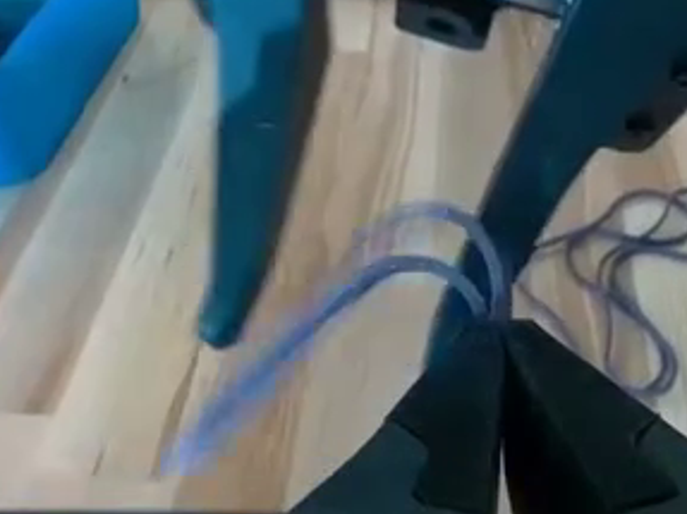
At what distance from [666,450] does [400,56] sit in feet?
1.312

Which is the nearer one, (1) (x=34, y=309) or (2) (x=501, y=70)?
(1) (x=34, y=309)

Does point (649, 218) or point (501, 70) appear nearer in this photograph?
point (649, 218)

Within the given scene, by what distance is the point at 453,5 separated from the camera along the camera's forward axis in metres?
0.155

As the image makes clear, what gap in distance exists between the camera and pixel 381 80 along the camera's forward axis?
0.428 meters

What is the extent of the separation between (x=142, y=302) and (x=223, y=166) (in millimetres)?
218

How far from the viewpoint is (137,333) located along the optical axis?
0.323 metres

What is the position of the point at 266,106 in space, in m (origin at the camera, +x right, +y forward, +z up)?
(-0.012, 0.127, 0.024)

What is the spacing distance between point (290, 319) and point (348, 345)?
27 mm

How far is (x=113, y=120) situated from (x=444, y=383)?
1.210 ft

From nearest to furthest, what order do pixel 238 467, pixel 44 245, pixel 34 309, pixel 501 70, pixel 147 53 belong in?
pixel 238 467 → pixel 34 309 → pixel 44 245 → pixel 501 70 → pixel 147 53

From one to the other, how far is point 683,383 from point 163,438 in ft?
0.638

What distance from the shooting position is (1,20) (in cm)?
48.4

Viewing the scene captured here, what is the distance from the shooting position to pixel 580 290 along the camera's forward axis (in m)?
0.320

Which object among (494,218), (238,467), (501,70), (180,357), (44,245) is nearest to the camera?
(494,218)

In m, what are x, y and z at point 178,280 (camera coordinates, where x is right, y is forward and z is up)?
(-0.069, 0.340, -0.010)

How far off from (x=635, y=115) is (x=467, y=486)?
0.104 meters

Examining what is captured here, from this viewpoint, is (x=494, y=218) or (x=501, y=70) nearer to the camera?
(x=494, y=218)

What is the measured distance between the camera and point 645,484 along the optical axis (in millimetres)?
61

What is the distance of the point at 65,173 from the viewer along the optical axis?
1.285 feet

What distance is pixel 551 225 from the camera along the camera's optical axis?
0.346m

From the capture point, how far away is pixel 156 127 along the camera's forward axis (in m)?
0.411

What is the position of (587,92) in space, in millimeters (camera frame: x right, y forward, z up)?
(40, 122, 27)
